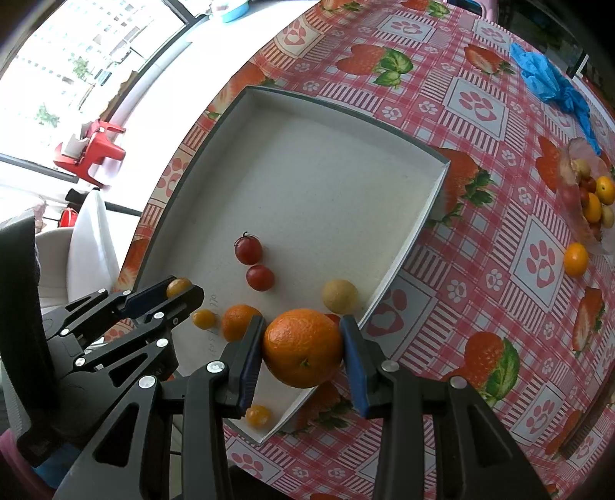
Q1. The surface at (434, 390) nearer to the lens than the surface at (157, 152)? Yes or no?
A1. Yes

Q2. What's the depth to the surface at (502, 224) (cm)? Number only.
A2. 15.5

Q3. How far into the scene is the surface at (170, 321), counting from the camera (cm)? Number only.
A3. 13.2

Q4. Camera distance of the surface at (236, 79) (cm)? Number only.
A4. 20.2

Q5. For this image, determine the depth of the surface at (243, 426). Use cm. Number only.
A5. 18.1

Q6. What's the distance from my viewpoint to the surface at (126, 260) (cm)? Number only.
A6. 22.5

